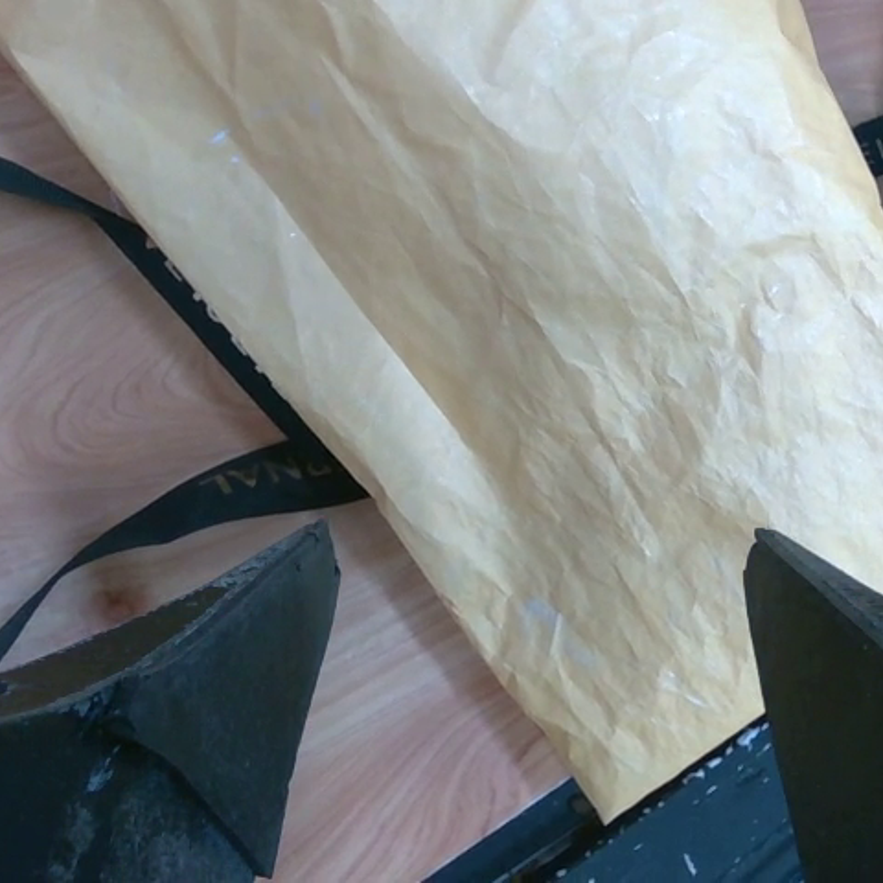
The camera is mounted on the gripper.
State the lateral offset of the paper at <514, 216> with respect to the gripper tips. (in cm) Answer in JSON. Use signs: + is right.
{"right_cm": -0.7}
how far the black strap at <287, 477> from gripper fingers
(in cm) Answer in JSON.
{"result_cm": 11.2}
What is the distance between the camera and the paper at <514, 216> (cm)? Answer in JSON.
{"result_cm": 18.5}
